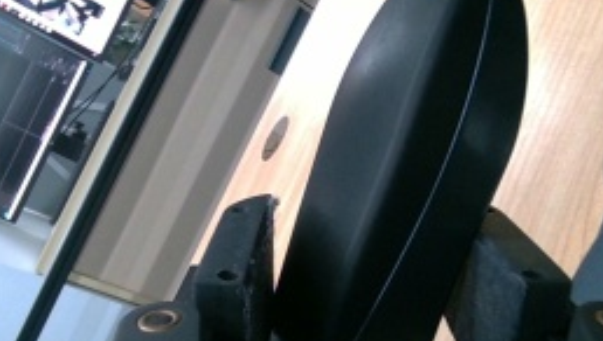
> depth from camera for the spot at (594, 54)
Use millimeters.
202 millimetres
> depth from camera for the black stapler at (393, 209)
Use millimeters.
76 millimetres
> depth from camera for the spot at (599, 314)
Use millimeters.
68 millimetres
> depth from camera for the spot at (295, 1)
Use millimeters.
1607 millimetres
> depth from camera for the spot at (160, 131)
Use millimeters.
1507 millimetres
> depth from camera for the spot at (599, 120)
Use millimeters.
185 millimetres
